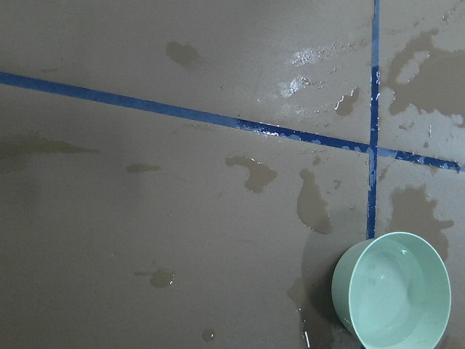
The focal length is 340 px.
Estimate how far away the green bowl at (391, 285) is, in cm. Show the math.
Physical span ≈ 12.0 cm
Edges: (332, 290), (450, 290)
Span in the image = 450 - 332 = 118 px
Depth = focal length * physical span / span in the image = 340 * 12.0 / 118 = 34.6 cm
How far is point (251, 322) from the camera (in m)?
0.313
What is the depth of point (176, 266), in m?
0.298
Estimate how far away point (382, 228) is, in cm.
36.8
